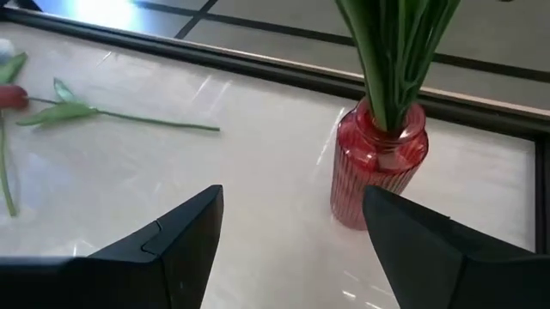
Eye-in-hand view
How much more must the gripper move forward for its fingers to be level with the red vase near <378, 163>?
(A) 2.8cm
(B) 2.0cm
(C) 4.1cm

C

hmm, the red vase near <378, 163>... left of my hand or right?
(A) left
(B) right

B

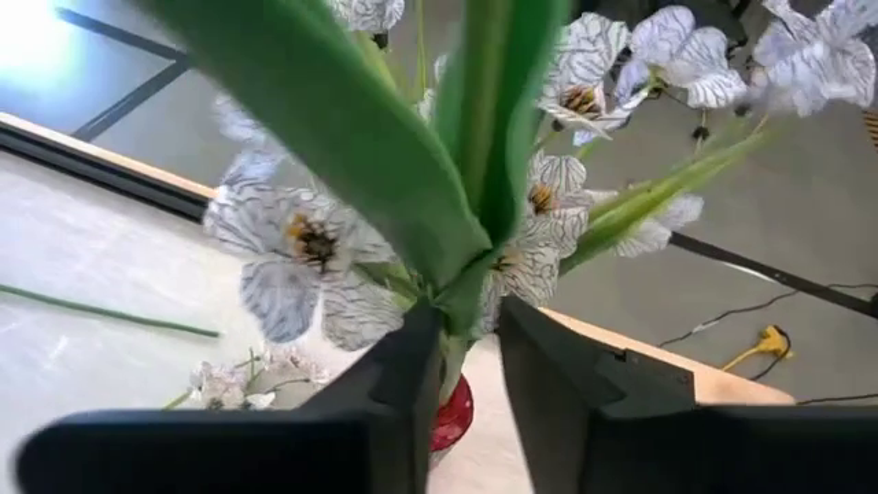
How much more must the gripper move forward for its fingers to be level with the white veined blossom spray near <354, 249>?

1.0cm.

hmm, the white veined blossom spray near <354, 249>... left of my hand or right?
(A) right
(B) left

B

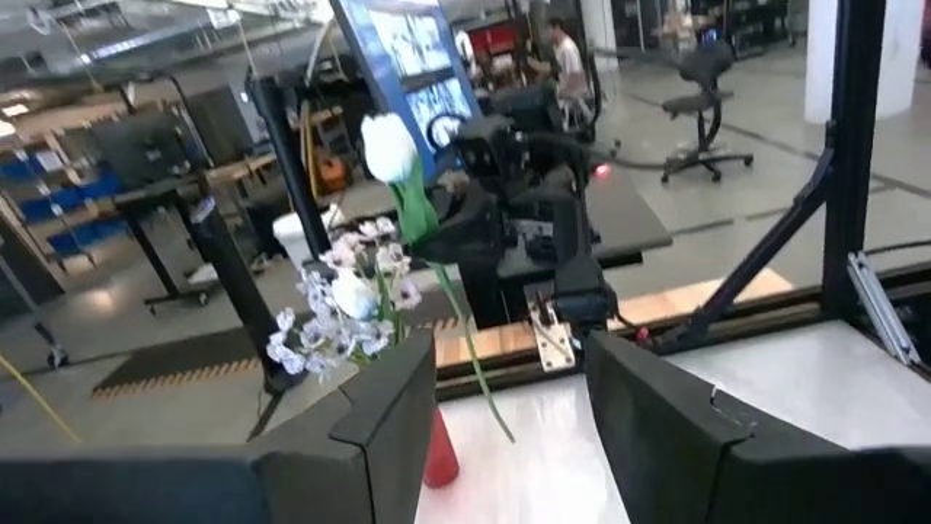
How much more must the gripper move forward for its fingers to be level with the white tulip near <389, 146>?
(A) 14.1cm
(B) 24.9cm
(C) 44.1cm
(D) 7.9cm

B

hmm, the white tulip near <389, 146>... left of my hand or right?
(A) right
(B) left

B

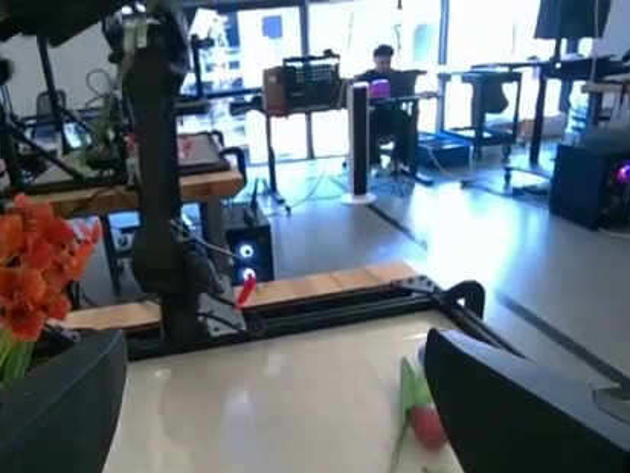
How much more must the gripper move forward for its fingers to be level with the maroon tulip near <423, 423>?
(A) 14.9cm
(B) 58.4cm
(C) 29.5cm
(D) 115.5cm

C

hmm, the maroon tulip near <423, 423>... left of my hand or right?
(A) left
(B) right

B

